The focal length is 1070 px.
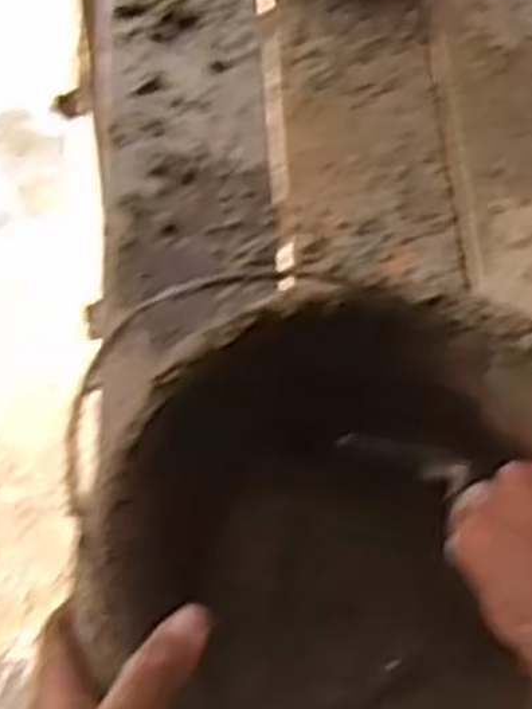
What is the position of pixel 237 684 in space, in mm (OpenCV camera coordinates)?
(-12, 153, 519)

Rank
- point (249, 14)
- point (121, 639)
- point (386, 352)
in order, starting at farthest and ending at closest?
1. point (249, 14)
2. point (386, 352)
3. point (121, 639)

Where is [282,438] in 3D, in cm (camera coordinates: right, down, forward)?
(0.9, 4.1, 54.4)

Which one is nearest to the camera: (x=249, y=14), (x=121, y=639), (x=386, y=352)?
(x=121, y=639)

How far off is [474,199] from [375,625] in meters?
0.289

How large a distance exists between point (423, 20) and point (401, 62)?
41 millimetres

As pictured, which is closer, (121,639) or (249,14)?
(121,639)

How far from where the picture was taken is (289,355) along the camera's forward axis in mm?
539

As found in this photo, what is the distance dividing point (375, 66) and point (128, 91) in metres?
0.174

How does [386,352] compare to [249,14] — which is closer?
[386,352]

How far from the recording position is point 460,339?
1.663 feet

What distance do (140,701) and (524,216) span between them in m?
0.414

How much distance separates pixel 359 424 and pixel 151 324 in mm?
173

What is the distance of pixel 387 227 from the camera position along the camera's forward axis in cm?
69.3

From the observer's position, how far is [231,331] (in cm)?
50.3

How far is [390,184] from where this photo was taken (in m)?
0.707

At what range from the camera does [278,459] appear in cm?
54.1

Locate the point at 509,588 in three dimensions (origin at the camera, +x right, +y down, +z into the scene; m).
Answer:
(0.082, 0.078, 0.361)

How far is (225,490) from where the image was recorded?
1.754ft

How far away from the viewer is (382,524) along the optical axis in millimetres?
558

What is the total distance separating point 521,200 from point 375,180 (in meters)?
0.098

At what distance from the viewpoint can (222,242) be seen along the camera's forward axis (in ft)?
2.294
